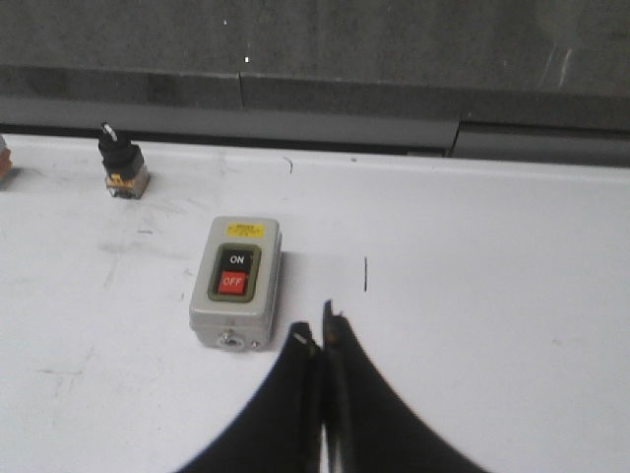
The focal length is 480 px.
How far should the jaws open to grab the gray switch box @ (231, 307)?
0.06m

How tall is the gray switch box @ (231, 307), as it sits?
0.05m

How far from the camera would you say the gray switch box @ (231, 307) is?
0.34m

